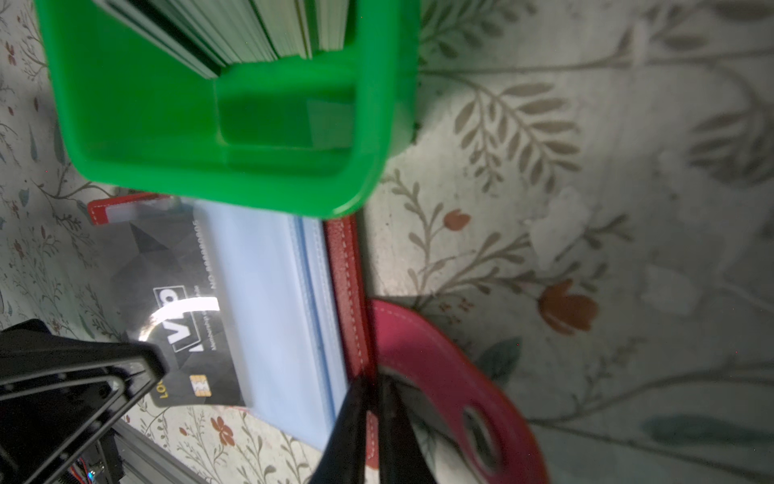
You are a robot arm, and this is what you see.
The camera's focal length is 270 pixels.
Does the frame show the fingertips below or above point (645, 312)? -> below
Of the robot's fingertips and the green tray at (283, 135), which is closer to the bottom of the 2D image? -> the robot's fingertips
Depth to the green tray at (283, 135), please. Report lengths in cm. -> 9.0
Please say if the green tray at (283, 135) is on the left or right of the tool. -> left
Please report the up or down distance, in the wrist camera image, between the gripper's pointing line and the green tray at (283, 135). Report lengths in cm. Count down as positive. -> -7.5
